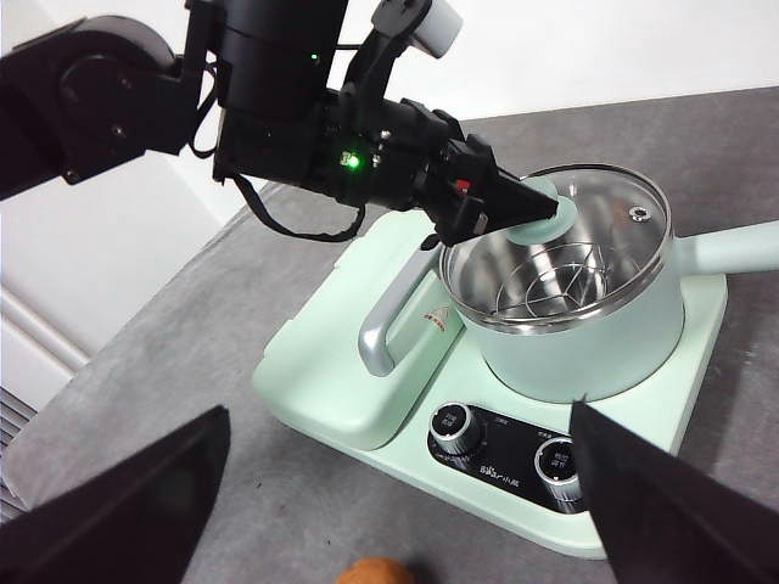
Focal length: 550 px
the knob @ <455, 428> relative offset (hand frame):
4.0 centimetres to the right, then 16.3 centimetres down, then 22.6 centimetres forward.
